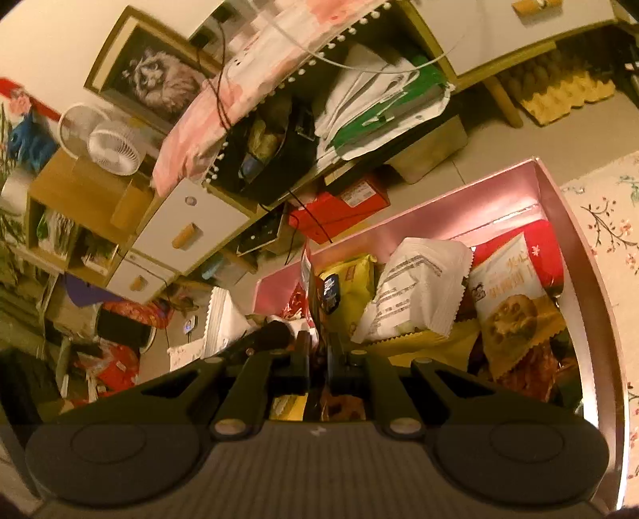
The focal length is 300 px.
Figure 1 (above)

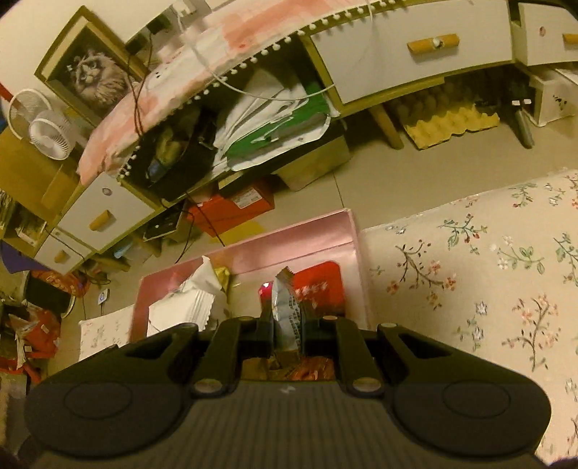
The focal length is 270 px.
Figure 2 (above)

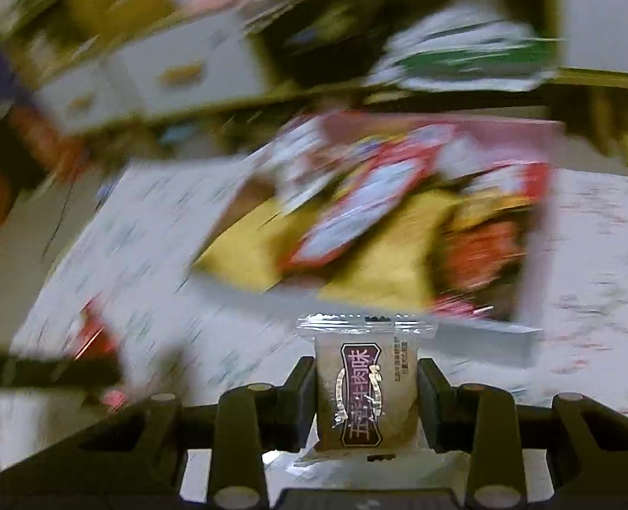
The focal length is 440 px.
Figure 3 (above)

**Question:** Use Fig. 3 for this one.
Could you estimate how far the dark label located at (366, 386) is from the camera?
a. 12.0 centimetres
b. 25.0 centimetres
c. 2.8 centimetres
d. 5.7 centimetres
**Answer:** a. 12.0 centimetres

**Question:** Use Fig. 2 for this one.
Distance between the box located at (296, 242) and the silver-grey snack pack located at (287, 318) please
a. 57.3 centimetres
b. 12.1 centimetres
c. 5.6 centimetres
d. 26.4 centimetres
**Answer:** b. 12.1 centimetres

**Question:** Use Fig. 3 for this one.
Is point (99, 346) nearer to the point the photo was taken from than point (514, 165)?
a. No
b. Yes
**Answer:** b. Yes

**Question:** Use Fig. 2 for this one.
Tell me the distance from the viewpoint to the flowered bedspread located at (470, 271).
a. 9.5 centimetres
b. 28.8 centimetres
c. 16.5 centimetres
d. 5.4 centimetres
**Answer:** c. 16.5 centimetres

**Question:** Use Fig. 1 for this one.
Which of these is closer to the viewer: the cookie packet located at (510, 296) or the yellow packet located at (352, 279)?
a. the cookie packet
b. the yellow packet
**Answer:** a. the cookie packet

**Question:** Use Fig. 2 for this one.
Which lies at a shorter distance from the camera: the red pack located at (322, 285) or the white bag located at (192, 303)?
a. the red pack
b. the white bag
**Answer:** b. the white bag

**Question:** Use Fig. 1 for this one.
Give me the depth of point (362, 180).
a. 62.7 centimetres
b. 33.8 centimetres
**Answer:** a. 62.7 centimetres

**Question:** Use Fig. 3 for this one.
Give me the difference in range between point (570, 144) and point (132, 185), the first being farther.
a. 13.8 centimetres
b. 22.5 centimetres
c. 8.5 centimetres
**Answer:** b. 22.5 centimetres

